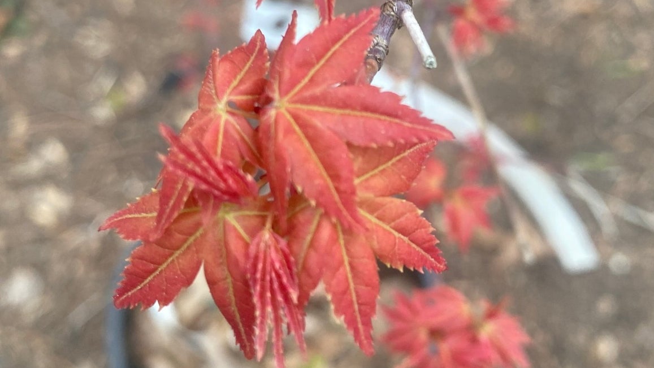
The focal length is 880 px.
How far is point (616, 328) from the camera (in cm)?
52.3
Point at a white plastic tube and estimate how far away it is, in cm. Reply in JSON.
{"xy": [462, 129], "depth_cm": 44.6}
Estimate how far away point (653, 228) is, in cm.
54.9
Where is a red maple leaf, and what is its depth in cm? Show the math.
Pixel: (328, 115)
Edge pixels: (320, 206), (340, 18)
Size in the image = sqrt((340 - 320)^2 + (206 - 18)^2) = 189 px
True size: about 4.7 cm
Depth = focal length * true size / size in the image = 880 * 4.7 / 189 = 21.9 cm
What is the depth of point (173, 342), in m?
0.461
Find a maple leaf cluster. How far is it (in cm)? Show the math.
Pixel: (285, 191)
Edge pixels: (146, 307), (375, 14)
Size in the image = sqrt((375 - 146)^2 + (307 - 14)^2) = 372 px
True size: about 9.5 cm
Depth = focal length * true size / size in the image = 880 * 9.5 / 372 = 22.5 cm
